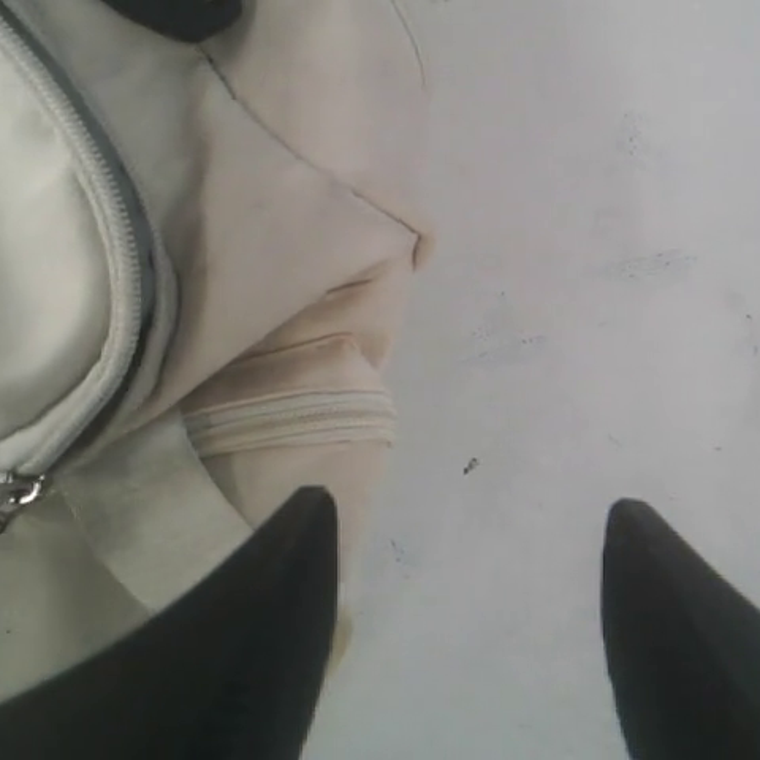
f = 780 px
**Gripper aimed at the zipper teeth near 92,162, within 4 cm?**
No

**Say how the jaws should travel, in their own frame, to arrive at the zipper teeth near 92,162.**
7.7 cm to the left / 5.1 cm up / 6.5 cm forward

